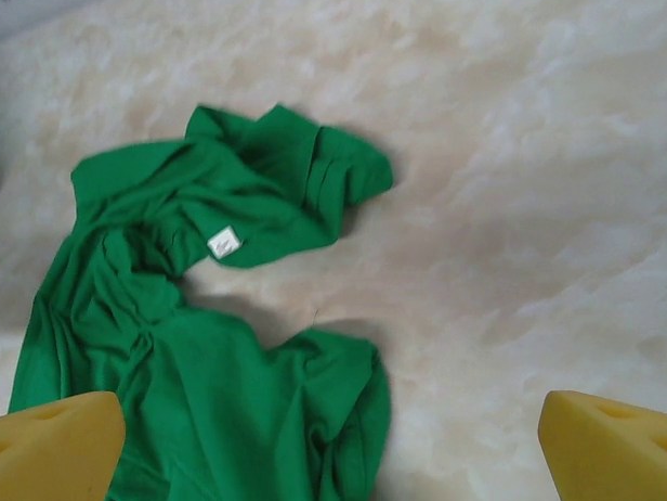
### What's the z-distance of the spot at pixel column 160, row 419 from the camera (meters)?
Roughly 0.247m from the viewpoint.

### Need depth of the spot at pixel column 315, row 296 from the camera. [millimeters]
It's about 269mm away.

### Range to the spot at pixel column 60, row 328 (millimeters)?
The spot at pixel column 60, row 328 sits about 295mm away.

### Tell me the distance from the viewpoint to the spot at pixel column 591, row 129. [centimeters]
Its depth is about 24.5cm.

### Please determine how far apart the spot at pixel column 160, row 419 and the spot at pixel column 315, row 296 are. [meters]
I get 0.116m.

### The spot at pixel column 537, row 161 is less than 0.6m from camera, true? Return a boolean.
true

